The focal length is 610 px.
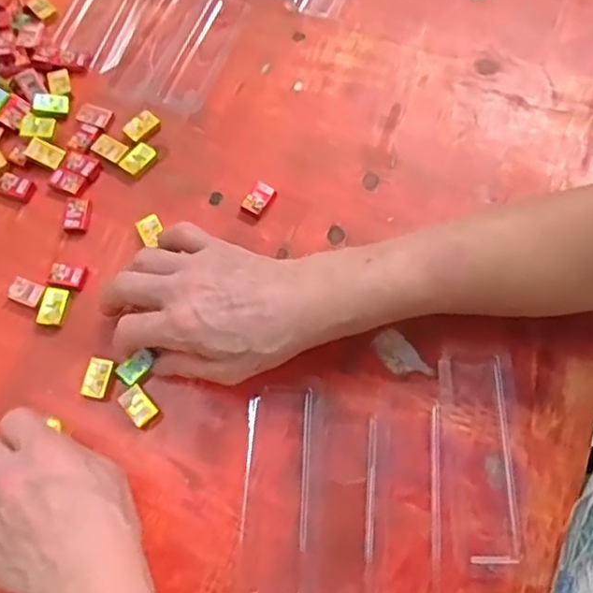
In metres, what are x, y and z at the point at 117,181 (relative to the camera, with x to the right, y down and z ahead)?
(-0.137, -0.088, 0.463)

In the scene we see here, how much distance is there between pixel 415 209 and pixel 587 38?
0.23 metres

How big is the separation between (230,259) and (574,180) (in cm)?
26.3

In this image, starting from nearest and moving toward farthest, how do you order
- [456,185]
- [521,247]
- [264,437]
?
[521,247] → [264,437] → [456,185]

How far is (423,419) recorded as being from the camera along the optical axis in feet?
1.27

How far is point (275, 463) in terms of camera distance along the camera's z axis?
379 mm

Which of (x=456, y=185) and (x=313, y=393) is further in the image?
(x=456, y=185)

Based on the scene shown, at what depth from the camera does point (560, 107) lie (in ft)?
1.55

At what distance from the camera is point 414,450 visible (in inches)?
14.94

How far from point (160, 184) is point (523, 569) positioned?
35.5 cm

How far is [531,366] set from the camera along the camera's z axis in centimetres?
39.9

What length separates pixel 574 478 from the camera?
37.0 centimetres

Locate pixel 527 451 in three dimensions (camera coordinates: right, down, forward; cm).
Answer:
(14.4, 9.6, 37.7)

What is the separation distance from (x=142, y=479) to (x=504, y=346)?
25.0cm

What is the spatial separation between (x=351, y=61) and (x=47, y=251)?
28.3 centimetres

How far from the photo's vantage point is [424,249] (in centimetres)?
35.3

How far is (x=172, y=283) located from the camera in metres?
0.36

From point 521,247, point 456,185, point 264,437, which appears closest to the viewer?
point 521,247

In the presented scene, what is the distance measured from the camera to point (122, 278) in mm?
366

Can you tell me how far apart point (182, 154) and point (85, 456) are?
24.3cm

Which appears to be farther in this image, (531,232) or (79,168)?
(79,168)

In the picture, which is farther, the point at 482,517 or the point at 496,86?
the point at 496,86

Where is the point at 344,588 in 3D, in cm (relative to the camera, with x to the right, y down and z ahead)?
(2.8, 16.9, 35.2)
